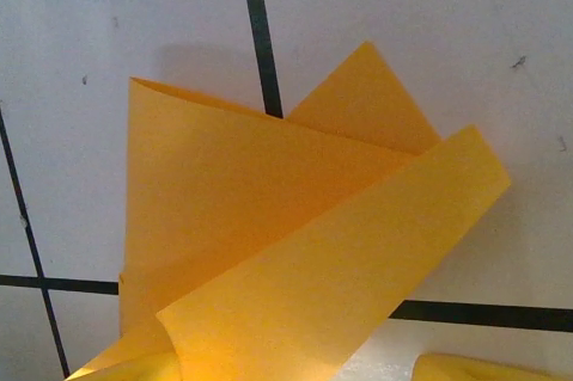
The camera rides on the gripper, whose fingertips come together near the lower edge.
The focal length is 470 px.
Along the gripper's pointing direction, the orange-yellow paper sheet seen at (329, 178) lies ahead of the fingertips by 11mm.
